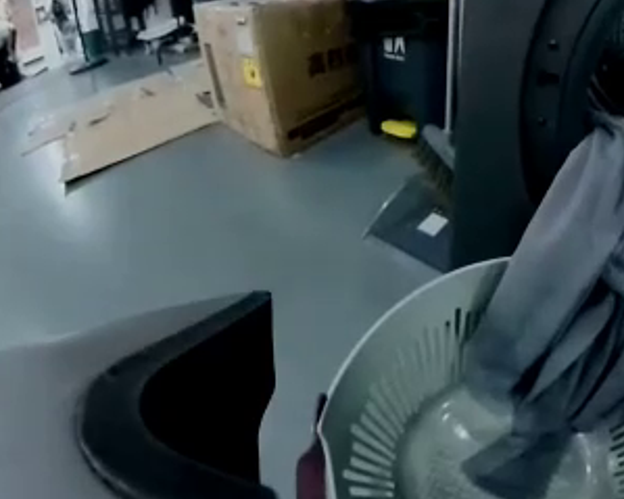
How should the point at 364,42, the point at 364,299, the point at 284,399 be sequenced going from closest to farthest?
the point at 284,399
the point at 364,299
the point at 364,42

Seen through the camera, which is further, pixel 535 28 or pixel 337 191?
pixel 337 191

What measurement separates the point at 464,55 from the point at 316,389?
1.747 ft

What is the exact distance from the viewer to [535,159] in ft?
0.766

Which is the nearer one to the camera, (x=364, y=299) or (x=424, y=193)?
(x=364, y=299)

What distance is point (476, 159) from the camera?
27.6 centimetres

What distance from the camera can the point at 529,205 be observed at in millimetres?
261

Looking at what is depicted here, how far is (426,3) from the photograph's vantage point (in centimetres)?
57.7

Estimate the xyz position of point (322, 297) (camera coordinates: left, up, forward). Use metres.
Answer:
(-0.019, -0.094, 0.668)

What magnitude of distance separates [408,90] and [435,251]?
1.665 feet

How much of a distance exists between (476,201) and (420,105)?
0.657 meters

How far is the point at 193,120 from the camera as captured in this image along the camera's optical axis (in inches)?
54.76

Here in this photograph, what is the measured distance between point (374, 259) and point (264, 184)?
1.434ft

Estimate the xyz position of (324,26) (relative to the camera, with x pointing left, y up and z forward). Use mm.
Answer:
(12, 675, 852)

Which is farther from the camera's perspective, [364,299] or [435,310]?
[364,299]

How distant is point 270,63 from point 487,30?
0.782 m

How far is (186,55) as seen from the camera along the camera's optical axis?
2412 mm

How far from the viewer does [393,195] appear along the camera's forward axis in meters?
0.824

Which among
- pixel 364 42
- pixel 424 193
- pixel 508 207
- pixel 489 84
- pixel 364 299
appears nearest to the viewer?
pixel 489 84

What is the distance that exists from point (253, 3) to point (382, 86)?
477 millimetres

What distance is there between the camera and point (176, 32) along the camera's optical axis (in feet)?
8.022

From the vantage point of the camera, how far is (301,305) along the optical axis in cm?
66.7

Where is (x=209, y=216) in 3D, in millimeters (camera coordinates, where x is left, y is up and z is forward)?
(275, 80, 913)
